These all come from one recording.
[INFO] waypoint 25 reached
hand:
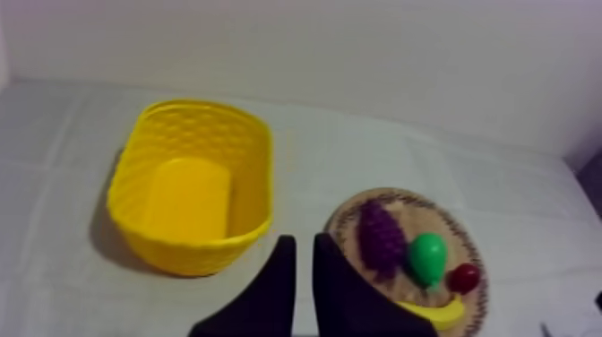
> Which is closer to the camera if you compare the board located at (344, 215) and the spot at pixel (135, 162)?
spot at pixel (135, 162)
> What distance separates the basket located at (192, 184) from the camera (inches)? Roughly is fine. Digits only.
20
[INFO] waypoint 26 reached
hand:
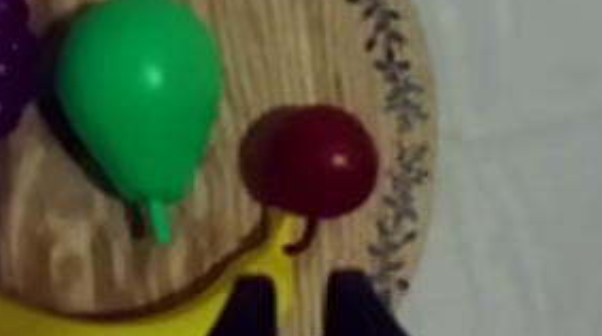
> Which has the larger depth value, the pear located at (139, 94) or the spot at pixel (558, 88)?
spot at pixel (558, 88)
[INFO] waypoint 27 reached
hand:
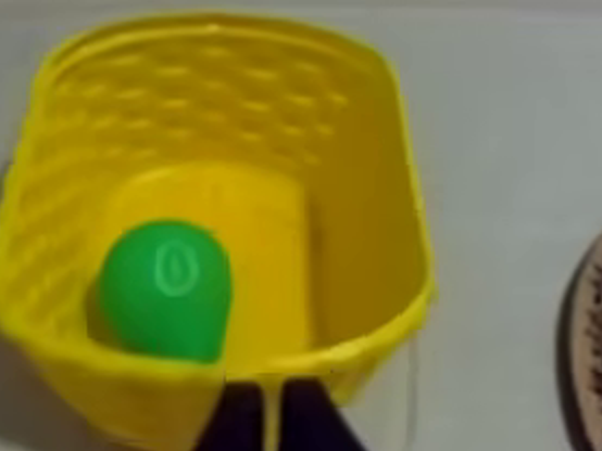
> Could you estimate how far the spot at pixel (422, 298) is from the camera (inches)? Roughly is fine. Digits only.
13
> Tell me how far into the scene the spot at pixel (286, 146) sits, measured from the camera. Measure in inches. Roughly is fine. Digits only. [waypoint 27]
20
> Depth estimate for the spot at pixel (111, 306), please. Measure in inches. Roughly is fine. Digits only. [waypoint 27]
16
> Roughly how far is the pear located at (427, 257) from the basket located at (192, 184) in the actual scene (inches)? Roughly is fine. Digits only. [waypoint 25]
15
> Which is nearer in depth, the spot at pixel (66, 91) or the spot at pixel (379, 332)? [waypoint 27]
spot at pixel (379, 332)
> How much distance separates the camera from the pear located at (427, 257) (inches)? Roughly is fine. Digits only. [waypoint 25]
20
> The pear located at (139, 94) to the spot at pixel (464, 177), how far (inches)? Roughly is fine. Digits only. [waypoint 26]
8
